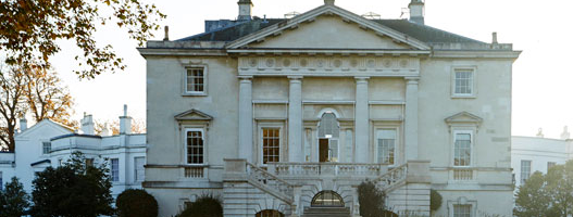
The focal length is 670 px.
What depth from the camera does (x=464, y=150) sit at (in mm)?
34526

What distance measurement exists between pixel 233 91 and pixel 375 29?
7941 millimetres

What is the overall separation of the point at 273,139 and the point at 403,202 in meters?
8.05

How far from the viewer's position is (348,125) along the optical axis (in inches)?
1353

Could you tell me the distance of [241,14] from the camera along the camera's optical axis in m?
41.3

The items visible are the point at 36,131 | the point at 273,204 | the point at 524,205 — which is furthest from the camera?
the point at 36,131

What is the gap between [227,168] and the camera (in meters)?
30.4

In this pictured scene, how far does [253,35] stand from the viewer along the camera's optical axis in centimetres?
3352

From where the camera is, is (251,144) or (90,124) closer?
(251,144)

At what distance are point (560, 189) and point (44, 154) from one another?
121 feet

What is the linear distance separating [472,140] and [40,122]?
33.0 m

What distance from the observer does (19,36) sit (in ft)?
54.3

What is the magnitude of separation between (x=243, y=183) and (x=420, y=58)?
37.1 ft

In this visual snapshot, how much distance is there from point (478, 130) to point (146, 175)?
57.0 ft

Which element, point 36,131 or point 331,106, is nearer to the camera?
point 331,106

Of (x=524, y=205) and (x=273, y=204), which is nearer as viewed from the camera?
(x=273, y=204)

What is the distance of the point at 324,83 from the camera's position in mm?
34454

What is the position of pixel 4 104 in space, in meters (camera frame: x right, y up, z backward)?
(-23.38, 0.31, -56.06)

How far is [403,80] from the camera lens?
112ft

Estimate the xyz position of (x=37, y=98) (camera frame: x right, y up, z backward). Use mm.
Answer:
(-20950, 862, -56760)

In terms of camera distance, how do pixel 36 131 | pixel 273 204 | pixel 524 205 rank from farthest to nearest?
pixel 36 131, pixel 524 205, pixel 273 204

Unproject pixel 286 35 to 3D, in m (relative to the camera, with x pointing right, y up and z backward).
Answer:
(0.01, 3.72, -33.89)

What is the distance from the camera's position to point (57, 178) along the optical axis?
111ft
